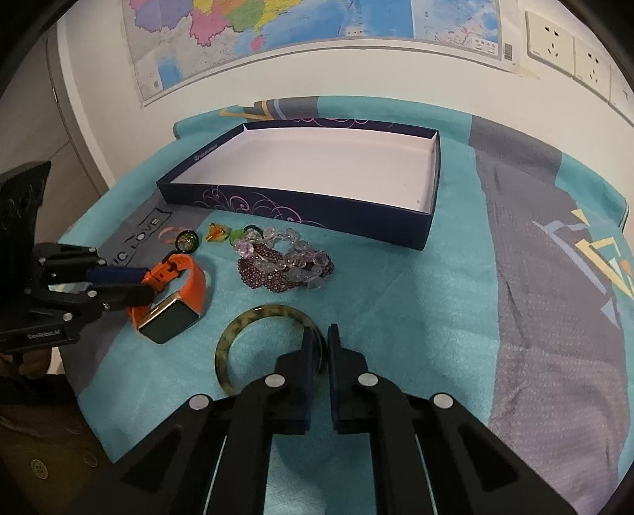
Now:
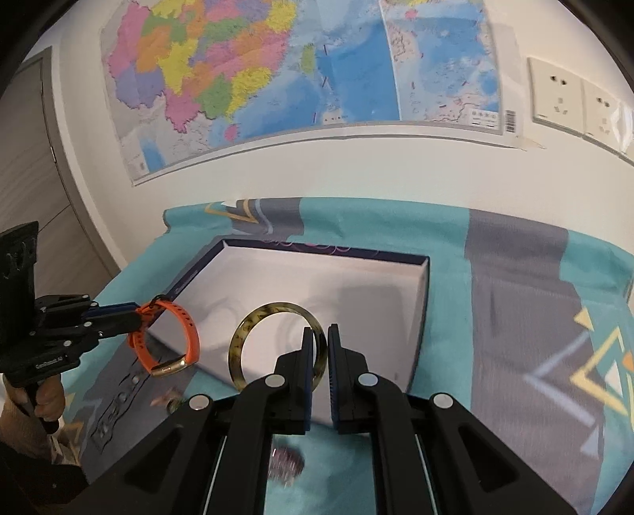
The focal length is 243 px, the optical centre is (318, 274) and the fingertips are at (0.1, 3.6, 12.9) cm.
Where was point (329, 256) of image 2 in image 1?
[348, 129]
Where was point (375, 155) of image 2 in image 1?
[391, 63]
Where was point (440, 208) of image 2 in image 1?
[446, 110]
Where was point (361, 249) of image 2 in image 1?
[378, 121]
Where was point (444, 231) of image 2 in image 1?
[449, 129]
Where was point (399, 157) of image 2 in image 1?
[412, 66]
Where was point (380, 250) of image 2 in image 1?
[395, 123]
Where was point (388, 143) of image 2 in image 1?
[403, 54]
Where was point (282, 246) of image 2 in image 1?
[303, 122]
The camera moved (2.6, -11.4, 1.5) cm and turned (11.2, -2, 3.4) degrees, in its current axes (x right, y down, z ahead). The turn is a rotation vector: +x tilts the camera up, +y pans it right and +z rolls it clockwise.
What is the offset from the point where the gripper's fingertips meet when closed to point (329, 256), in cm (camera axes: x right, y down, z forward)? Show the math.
Same point in image 1: (348, 129)
Lens distortion: too large to triangulate
Estimated depth ≈ 29.3 cm
Right of the camera = (x - centre x) * depth / focal length = (329 - 318) * 29.3 / 243 = 1.3 cm
Down from the camera = (y - centre y) * depth / focal length = (256 - 274) * 29.3 / 243 = -2.2 cm
From the fingertips = (right, down, depth) - fingertips = (1.3, -2.2, 29.3) - (0.1, 3.6, 12.9) = (1.2, -5.8, 16.4) cm
Between the fingers? no
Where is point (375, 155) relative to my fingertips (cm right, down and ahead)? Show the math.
Same point in image 1: (391, 63)
Lens distortion: too large to triangulate
Estimated depth ≈ 29.4 cm
Right of the camera ≈ 7.7 cm
Down from the camera ≈ -16.0 cm
From the fingertips = (right, down, depth) - fingertips = (7.7, -16.0, 29.4) - (0.1, 3.6, 12.9) = (7.6, -19.6, 16.5) cm
Between the fingers? no
